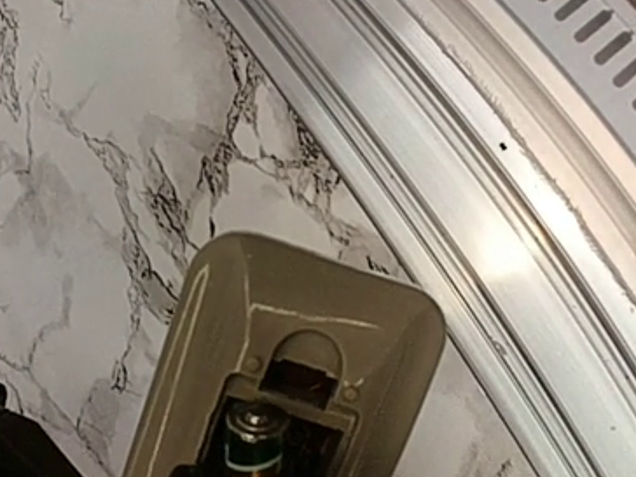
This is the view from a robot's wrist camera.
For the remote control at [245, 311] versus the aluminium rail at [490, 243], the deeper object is the aluminium rail.
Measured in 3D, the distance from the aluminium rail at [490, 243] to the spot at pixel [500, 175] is 2.4 cm.
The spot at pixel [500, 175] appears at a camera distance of 20.1 cm.
